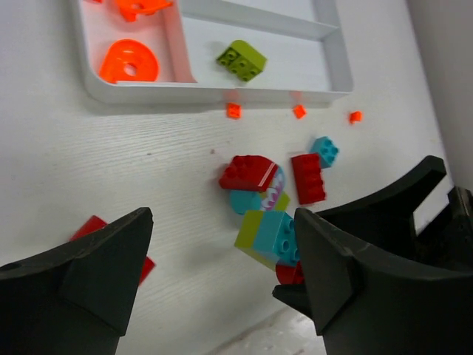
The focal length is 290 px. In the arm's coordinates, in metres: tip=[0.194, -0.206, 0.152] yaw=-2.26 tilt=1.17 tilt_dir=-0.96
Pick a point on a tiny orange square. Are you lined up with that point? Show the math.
Tiny orange square: at (233, 109)
Going straight down, the gripper lands at: (148, 225)
Offset right in the image ≈ 0.090 m
Offset up in the image ≈ 0.136 m
Image right, in the arm's axes = (cos(yaw), sin(yaw)) = (cos(-2.26), sin(-2.26)) = (-0.636, -0.772)
Image up, in the arm's axes = (-sin(yaw), cos(yaw)) = (0.772, -0.636)
Move = offset right × image right + offset up × image up = 0.090 × (-0.636, -0.772) + 0.136 × (0.772, -0.636) = (0.048, -0.156) m
Goal = tip + move = (0.194, -0.206) + (0.048, -0.156) = (0.242, -0.362) m
Length of the move = √(0.048² + (-0.156)²) = 0.163 m
Lined up (within 0.02 m)? 0.163 ≥ 0.02, so no
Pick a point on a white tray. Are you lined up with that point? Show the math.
White tray: at (298, 33)
Going straight down, the gripper lands at: (148, 225)
Offset right in the image ≈ 0.190 m
Offset up in the image ≈ 0.274 m
Image right, in the arm's axes = (cos(yaw), sin(yaw)) = (cos(-2.26), sin(-2.26)) = (-0.636, -0.772)
Image up, in the arm's axes = (-sin(yaw), cos(yaw)) = (0.772, -0.636)
Move = offset right × image right + offset up × image up = 0.190 × (-0.636, -0.772) + 0.274 × (0.772, -0.636) = (0.091, -0.321) m
Goal = tip + move = (0.194, -0.206) + (0.091, -0.321) = (0.285, -0.527) m
Length of the move = √(0.091² + (-0.321)²) = 0.334 m
Lined up (within 0.02 m)? 0.334 ≥ 0.02, so no
